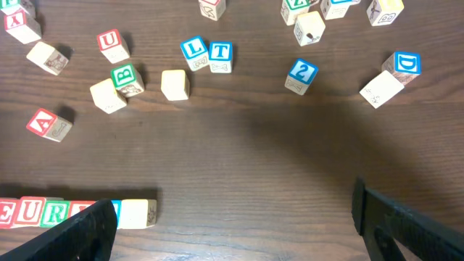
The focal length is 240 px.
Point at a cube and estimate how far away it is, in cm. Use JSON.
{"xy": [192, 46], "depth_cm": 31.6}
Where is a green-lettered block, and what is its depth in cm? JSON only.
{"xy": [126, 77], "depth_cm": 30.7}
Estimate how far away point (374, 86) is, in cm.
28.7
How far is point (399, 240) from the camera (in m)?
0.067
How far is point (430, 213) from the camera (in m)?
0.266
